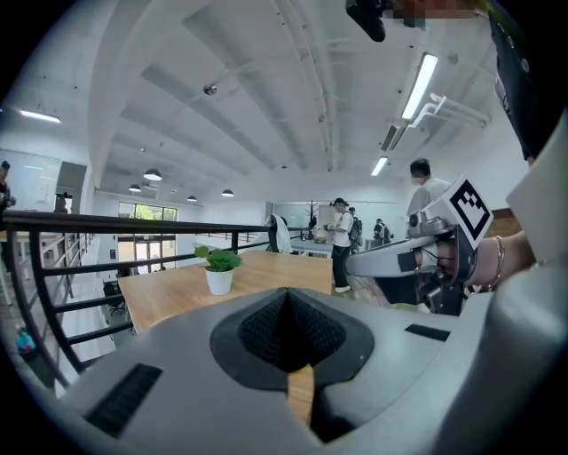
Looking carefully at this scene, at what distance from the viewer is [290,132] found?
343.0 cm

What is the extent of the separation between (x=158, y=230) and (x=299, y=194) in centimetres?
517.9

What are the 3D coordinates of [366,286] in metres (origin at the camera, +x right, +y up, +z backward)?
(1.613, -1.235, -2.244)

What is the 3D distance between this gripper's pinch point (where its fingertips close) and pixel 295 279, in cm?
61.2

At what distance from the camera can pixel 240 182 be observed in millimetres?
6042

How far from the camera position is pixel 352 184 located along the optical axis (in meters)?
4.921

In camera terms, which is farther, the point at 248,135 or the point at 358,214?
the point at 358,214

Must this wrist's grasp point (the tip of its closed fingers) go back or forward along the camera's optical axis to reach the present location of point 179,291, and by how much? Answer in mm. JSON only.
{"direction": "forward", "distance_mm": 293}

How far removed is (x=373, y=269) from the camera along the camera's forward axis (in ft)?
0.389

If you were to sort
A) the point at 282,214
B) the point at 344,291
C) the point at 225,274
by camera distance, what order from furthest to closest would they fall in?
the point at 282,214 > the point at 344,291 > the point at 225,274

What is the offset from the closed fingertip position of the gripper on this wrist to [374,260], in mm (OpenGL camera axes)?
(86, 15, -10)

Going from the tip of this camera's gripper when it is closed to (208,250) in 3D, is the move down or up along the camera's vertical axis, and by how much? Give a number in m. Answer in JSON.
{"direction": "down", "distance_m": 0.048}

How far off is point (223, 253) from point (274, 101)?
3.348 m

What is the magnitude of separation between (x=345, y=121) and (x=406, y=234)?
15.240ft

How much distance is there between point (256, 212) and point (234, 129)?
335.6 centimetres

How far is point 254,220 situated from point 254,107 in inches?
165.58

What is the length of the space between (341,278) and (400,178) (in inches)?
205.76

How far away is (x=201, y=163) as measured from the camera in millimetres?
4635

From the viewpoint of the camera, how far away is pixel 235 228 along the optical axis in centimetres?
127.1

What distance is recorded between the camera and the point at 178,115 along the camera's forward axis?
228.7 centimetres

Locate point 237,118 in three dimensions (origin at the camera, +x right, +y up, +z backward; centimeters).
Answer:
(-122.0, 277.2, -290.0)

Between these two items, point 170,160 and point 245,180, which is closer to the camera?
point 170,160

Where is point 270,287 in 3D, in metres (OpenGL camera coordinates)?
(-0.059, -0.281, -0.555)

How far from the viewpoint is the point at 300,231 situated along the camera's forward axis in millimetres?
3816

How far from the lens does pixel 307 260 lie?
107.4 centimetres

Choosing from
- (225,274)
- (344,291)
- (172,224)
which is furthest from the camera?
(344,291)

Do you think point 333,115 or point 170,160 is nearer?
point 333,115
